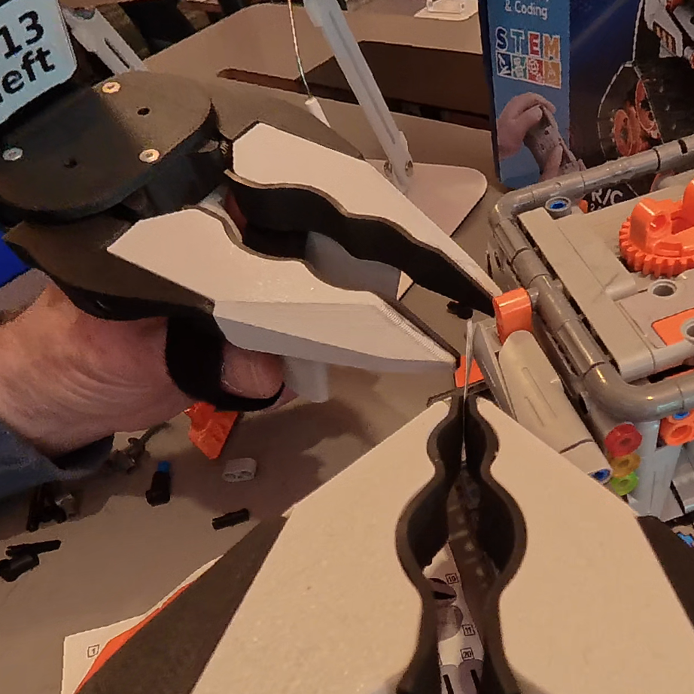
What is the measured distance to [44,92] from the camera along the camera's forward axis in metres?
0.233

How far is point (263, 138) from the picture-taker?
217 mm

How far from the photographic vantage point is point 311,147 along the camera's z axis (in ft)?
0.693

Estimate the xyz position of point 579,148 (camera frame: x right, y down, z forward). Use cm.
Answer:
(13.3, -10.7, 34.6)

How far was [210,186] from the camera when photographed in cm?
22.6

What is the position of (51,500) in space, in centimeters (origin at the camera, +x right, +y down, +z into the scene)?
(-14.3, 8.2, 32.8)

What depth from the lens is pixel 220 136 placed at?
22.6 centimetres

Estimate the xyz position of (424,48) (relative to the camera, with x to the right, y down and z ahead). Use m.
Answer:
(0.086, -0.278, 0.648)

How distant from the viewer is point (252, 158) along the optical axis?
8.36 inches

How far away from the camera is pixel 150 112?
0.227 meters

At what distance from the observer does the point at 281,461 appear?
300 millimetres

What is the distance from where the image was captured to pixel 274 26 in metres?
0.835
